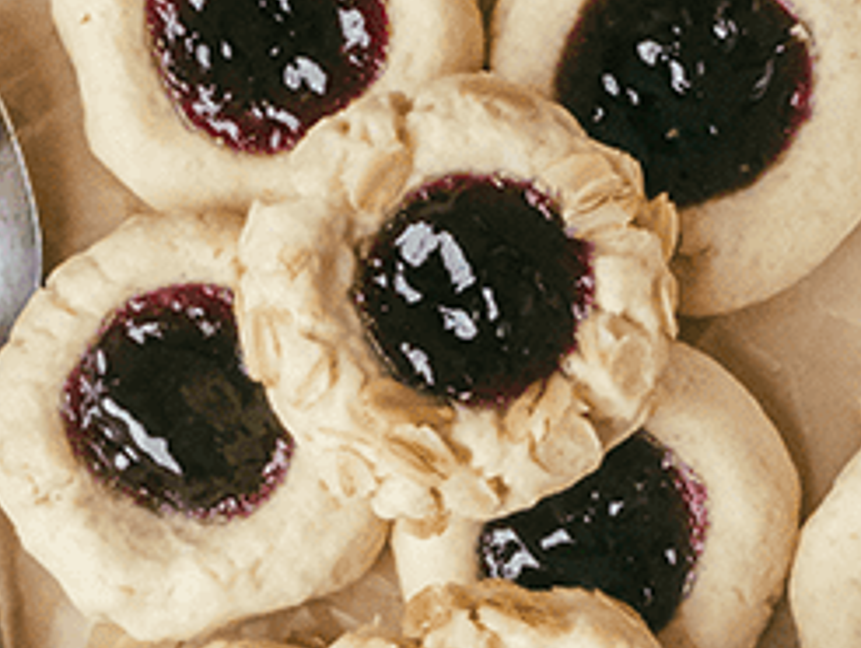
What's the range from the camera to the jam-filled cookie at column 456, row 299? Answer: 0.283 metres
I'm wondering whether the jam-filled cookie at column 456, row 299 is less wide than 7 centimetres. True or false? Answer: True
